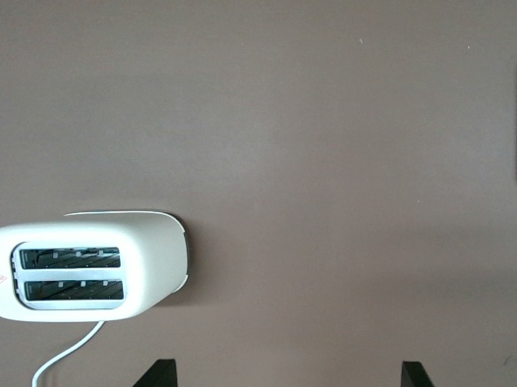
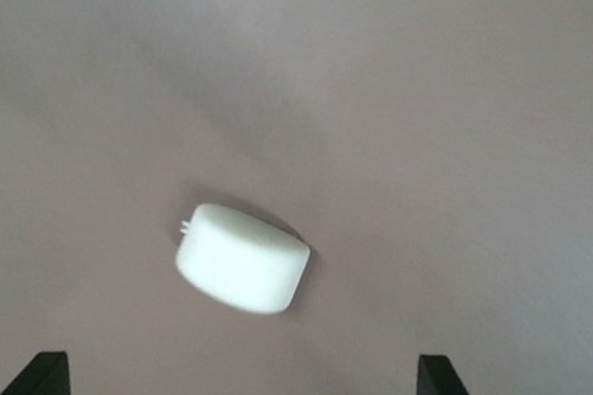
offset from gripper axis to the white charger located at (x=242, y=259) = Left by 7 millimetres, up by 9 millimetres
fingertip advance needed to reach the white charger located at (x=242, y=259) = 111 millimetres
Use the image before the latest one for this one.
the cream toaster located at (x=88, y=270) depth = 504 millimetres
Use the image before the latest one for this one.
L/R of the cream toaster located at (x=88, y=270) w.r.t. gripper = Left
